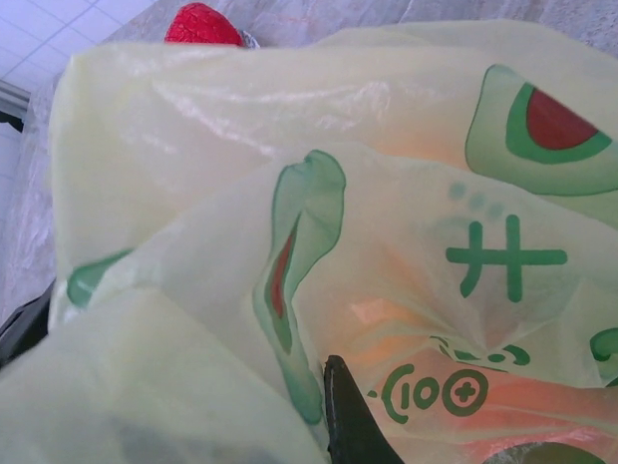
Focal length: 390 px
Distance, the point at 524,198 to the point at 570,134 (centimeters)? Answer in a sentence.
The real-world distance between the point at 524,198 and the point at 570,134 is approximately 4.8 cm.

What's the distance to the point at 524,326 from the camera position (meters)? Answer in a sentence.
The point at 524,326 appears at a camera distance of 0.165 m.

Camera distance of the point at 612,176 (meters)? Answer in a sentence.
Measured from the camera, the point at 612,176 is 0.175 m away.

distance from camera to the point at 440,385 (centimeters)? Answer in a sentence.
Relative to the camera, the point at 440,385 sits at a depth of 18.0 cm.

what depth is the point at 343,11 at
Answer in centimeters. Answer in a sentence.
From the lens, the point at 343,11 is about 31.8 cm away.

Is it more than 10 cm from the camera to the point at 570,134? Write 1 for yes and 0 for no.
1

